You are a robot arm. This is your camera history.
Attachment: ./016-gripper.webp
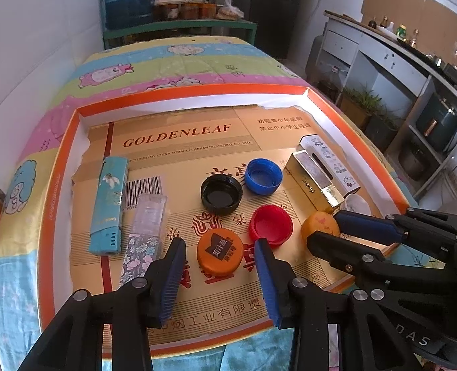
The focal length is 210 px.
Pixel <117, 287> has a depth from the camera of 10.8 cm.
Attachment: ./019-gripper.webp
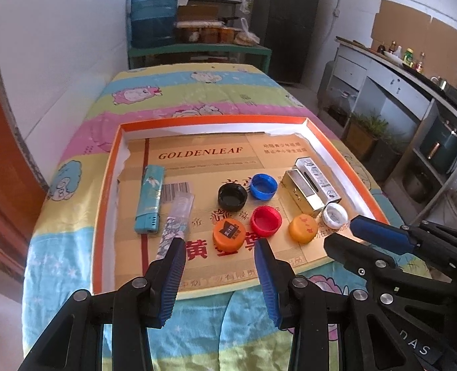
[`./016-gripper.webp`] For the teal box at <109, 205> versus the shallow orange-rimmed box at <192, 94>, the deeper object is the shallow orange-rimmed box.
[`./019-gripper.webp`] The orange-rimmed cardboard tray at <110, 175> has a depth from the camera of 20.0 cm.
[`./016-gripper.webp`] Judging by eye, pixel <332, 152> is 19.8 cm from the camera.
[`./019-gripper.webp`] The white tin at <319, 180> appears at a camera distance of 24.6 cm.
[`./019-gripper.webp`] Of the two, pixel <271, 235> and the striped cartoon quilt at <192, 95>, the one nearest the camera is pixel <271, 235>.
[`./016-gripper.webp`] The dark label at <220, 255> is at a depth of 12.0 cm.
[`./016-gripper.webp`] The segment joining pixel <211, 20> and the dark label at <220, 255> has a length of 113.1 cm.
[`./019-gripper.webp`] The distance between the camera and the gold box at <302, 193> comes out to 21.9 cm.
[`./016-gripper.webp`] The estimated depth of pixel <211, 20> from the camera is 80.8 cm.
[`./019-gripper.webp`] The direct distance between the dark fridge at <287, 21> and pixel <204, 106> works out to 208.2 cm.
